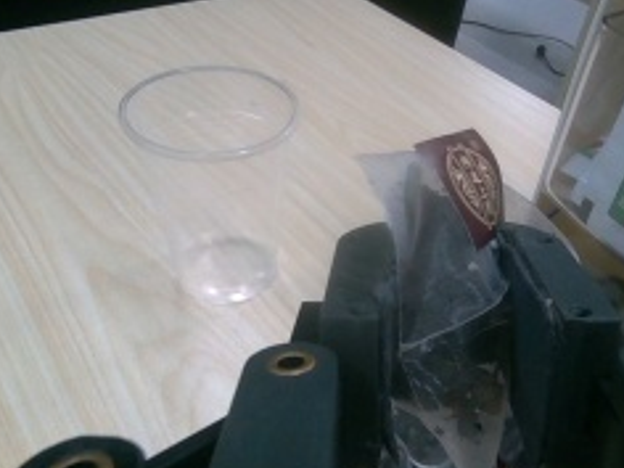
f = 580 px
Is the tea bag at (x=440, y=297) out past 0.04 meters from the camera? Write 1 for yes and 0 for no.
1
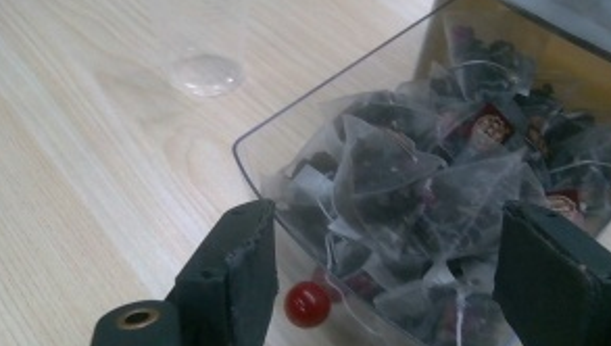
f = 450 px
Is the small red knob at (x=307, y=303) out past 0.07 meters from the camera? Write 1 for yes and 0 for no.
1
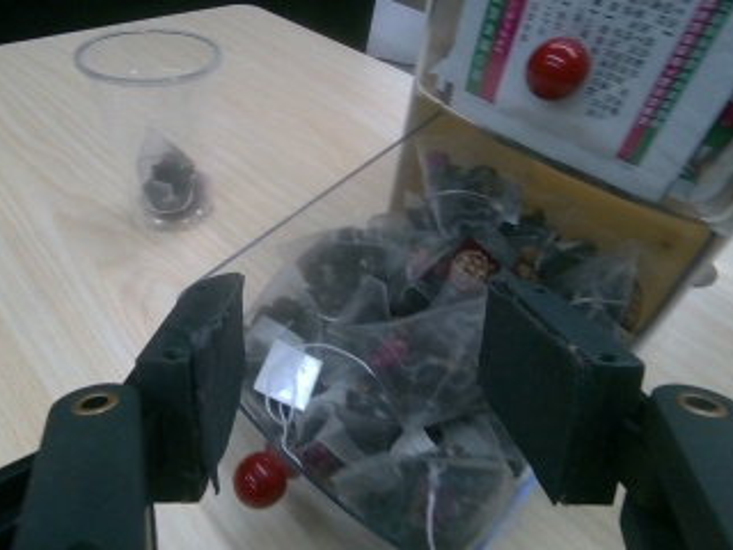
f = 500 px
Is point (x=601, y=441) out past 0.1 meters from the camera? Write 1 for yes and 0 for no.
0
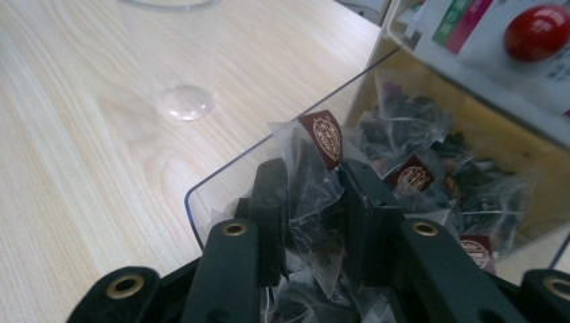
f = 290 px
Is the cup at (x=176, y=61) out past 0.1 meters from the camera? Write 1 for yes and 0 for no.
1
